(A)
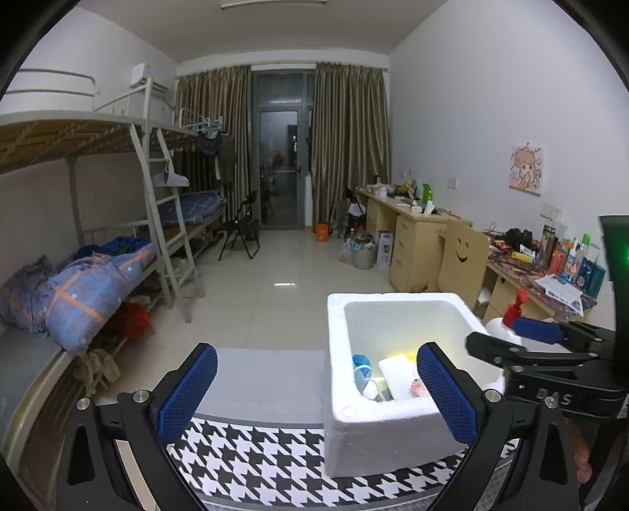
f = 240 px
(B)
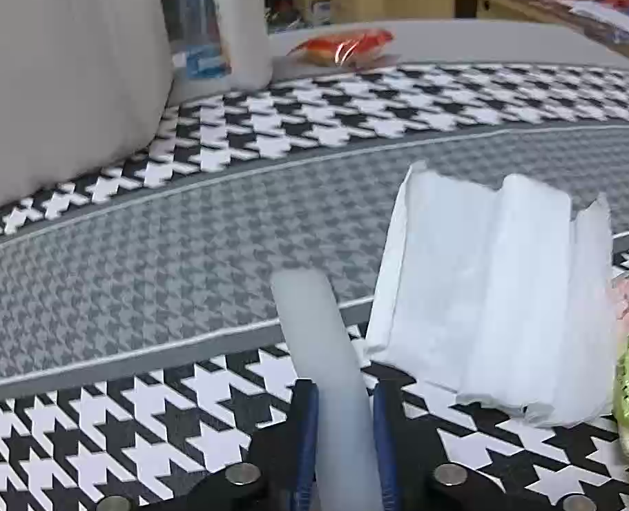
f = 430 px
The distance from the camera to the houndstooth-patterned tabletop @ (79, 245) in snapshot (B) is 0.20m.
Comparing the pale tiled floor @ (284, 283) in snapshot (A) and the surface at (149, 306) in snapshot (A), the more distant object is the pale tiled floor @ (284, 283) in snapshot (A).
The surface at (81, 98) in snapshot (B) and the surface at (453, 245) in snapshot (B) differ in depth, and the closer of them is the surface at (453, 245) in snapshot (B).
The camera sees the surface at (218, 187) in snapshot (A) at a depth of 3.20m.
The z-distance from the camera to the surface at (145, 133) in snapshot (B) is 0.26m.
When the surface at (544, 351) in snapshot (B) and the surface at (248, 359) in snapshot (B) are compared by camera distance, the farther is the surface at (248, 359) in snapshot (B).
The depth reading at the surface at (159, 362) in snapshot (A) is 1.21m.
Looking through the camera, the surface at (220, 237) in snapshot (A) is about 3.30m away.
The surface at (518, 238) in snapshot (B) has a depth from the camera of 0.16m.
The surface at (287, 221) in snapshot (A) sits 3.81m from the camera.
